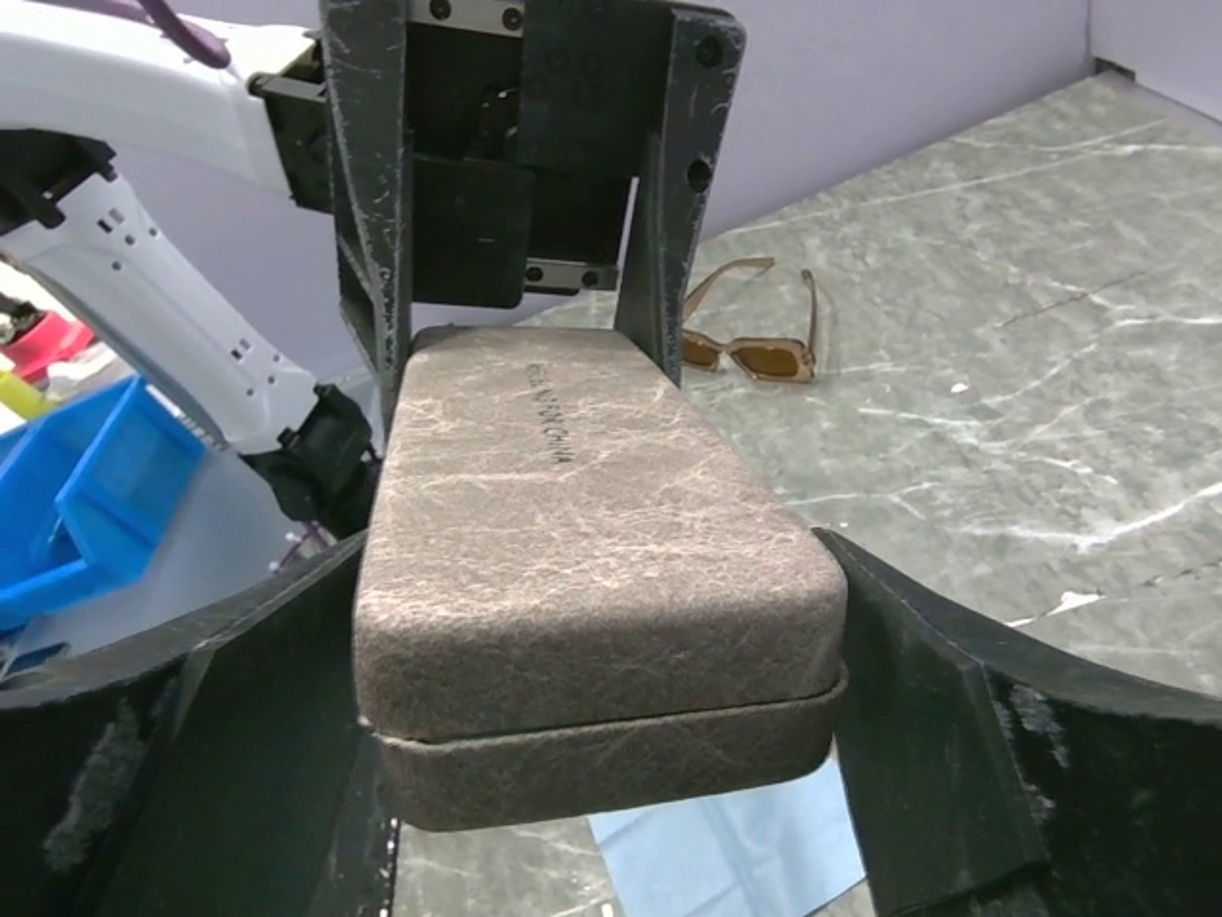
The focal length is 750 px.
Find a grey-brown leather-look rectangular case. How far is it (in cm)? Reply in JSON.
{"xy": [600, 619], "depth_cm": 9.0}
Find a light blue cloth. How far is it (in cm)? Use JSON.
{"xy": [770, 851], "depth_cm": 37.5}
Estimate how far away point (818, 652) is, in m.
0.099
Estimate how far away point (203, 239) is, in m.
0.764
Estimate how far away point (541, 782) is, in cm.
9.7
